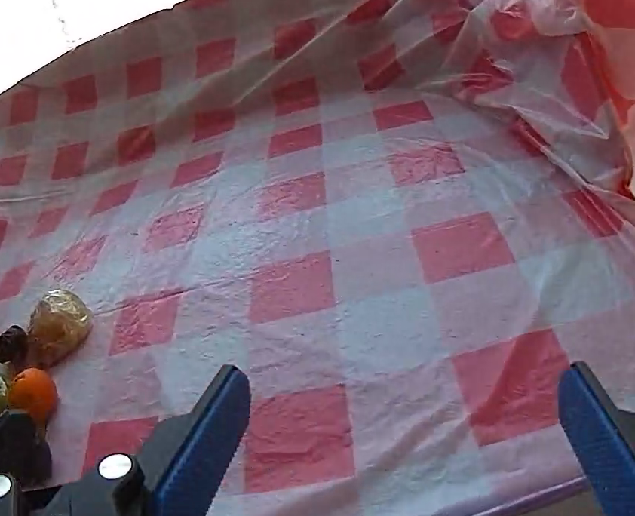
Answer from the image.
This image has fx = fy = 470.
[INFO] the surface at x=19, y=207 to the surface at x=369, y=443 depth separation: 351 mm.
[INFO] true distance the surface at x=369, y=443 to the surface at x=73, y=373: 226 mm.
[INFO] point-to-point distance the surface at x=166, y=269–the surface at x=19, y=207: 367 mm.
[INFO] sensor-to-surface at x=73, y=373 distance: 302 mm.
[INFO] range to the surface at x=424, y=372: 226 mm.
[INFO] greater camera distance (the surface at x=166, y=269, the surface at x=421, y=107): The surface at x=421, y=107.
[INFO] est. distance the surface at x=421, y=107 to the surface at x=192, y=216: 256 mm.
